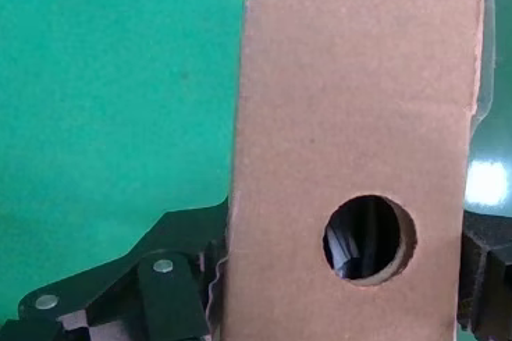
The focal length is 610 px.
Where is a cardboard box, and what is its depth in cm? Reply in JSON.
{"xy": [362, 35], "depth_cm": 12.7}
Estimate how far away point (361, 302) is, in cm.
12.8
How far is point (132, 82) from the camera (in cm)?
55.9
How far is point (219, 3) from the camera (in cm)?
59.4
